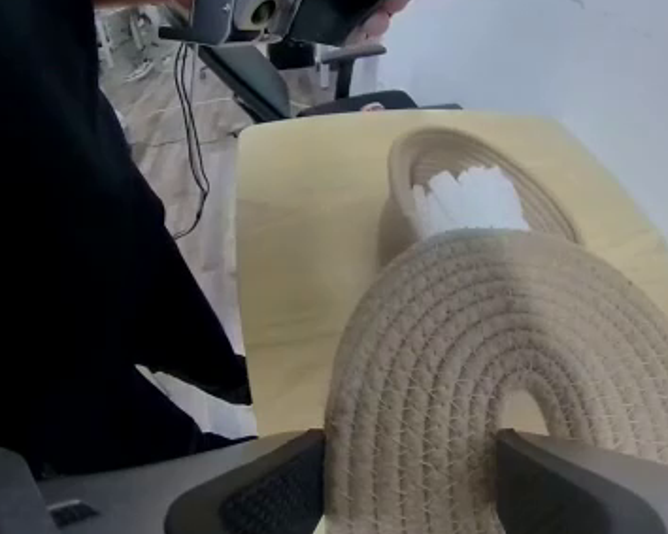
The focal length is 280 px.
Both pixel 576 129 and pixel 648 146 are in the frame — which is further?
pixel 576 129

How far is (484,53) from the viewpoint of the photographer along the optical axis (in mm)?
615

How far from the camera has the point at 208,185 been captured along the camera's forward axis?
1351 mm

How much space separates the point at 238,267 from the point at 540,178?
1.361ft

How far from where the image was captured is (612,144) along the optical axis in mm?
331

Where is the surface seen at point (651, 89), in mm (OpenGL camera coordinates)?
(461, 306, -228)

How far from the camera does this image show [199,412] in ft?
2.795

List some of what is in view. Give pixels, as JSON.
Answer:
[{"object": "lid", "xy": [517, 334]}]

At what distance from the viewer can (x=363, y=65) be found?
1.323 meters

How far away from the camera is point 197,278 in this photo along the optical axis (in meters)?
1.093

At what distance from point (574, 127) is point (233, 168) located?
1.386 m

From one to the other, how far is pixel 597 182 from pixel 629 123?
0.126m

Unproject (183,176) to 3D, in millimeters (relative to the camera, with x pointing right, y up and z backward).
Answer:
(-752, 442, -1405)

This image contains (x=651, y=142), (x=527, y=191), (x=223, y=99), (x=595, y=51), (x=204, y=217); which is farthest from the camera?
(x=223, y=99)

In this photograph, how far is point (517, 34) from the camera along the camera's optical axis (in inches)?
18.87

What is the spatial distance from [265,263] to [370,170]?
172 millimetres

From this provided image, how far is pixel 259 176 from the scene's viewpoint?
35.6 cm

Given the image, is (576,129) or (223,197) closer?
(576,129)
